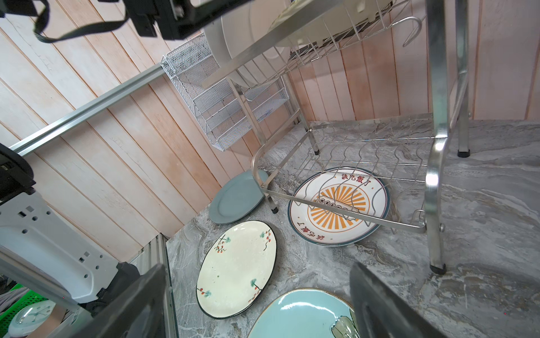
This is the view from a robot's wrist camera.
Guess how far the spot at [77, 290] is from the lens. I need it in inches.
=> about 12.3 inches
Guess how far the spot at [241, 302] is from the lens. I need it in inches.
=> about 13.8 inches
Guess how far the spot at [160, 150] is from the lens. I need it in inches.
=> about 27.0 inches
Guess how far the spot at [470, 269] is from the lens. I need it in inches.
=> about 9.5 inches
